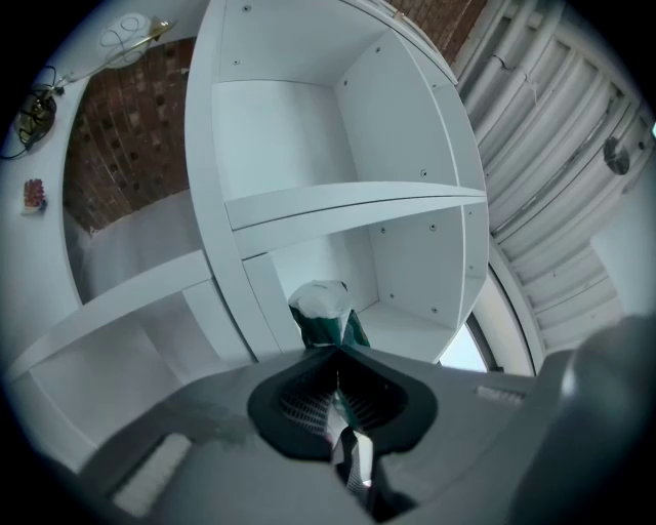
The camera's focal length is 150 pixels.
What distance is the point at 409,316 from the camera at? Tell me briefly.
Maybe 35.3 cm.

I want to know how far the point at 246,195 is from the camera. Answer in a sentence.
I'd say 25.3 cm.

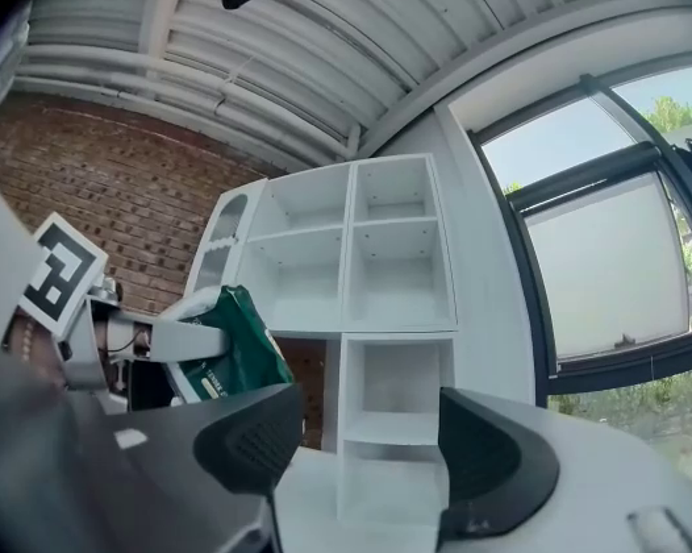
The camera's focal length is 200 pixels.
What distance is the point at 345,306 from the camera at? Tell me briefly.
Maybe 50.4 cm.

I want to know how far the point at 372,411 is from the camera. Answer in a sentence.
I'd say 57.0 cm.

